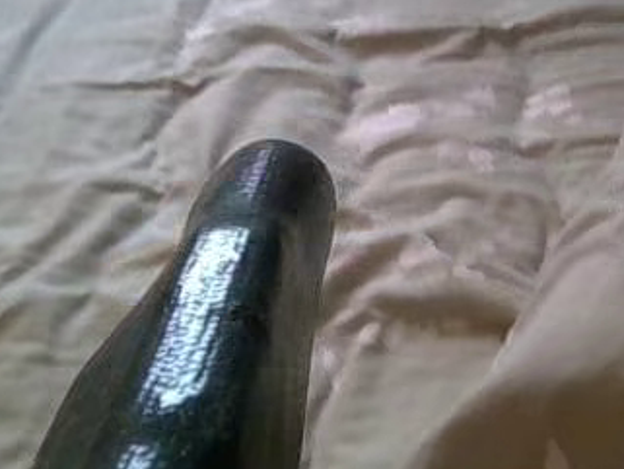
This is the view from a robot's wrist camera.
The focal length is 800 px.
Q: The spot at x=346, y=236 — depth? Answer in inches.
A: 20.1 inches.
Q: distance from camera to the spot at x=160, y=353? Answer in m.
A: 0.065 meters.
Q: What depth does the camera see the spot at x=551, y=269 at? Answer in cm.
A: 38.7 centimeters.
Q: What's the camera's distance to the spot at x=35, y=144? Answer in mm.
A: 622 millimeters.
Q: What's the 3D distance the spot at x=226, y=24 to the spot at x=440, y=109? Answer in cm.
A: 23.3 centimeters.
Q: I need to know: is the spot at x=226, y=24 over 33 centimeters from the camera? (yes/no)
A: Yes.
